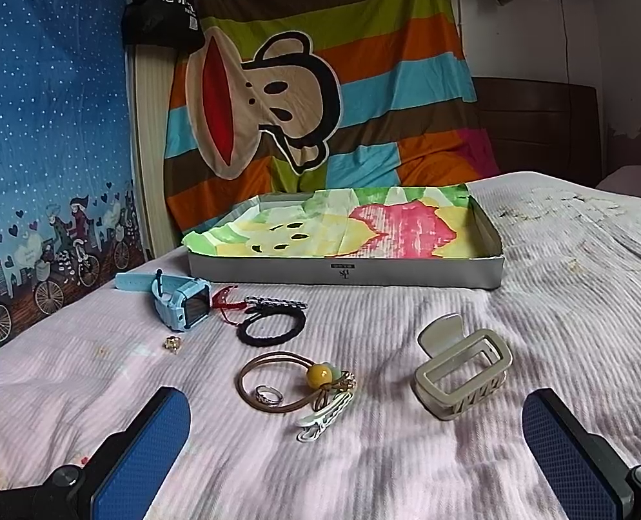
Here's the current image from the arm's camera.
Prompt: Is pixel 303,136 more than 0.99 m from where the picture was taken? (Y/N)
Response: Y.

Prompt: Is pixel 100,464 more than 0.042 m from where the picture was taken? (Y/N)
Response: Y.

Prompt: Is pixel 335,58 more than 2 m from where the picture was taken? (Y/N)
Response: N.

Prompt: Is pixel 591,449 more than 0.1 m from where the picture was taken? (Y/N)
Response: N.

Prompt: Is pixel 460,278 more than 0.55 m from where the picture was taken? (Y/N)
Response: N.

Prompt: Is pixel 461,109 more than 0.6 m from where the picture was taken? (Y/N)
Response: Y.

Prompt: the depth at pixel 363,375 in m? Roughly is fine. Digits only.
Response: 0.27

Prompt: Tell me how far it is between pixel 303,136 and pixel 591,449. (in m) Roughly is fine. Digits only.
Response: 1.61

